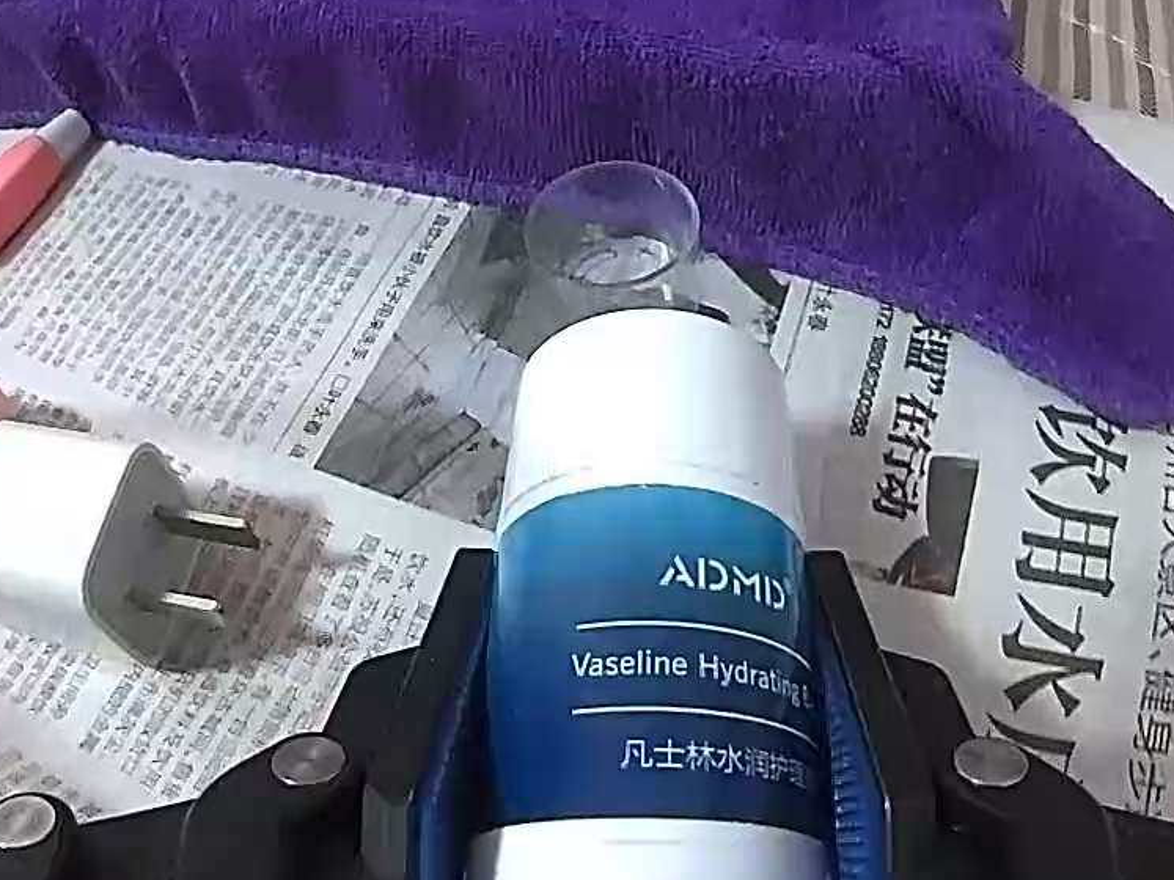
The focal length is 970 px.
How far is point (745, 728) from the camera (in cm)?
8.5
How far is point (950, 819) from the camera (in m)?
0.07
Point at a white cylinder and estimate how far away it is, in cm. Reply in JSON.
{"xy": [660, 799], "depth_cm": 7.9}
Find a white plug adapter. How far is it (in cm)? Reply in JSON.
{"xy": [76, 536], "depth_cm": 10.6}
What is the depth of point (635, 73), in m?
0.14
